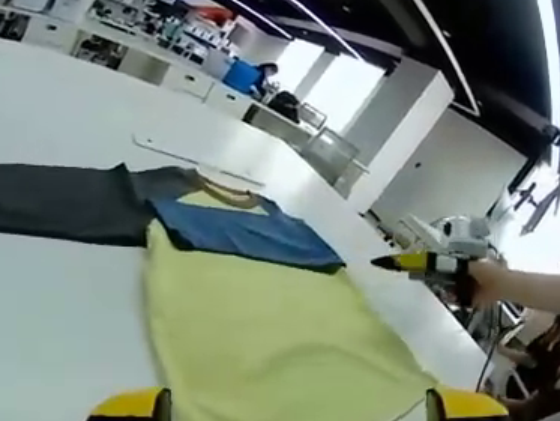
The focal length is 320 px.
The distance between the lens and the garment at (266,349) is 261 millimeters.
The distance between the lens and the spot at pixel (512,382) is 1162 millimeters.
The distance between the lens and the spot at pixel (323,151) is 3111 millimeters.
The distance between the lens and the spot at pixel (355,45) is 5359 millimeters.
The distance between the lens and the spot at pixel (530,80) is 2527 millimeters.
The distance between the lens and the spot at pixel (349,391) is 267 millimeters.
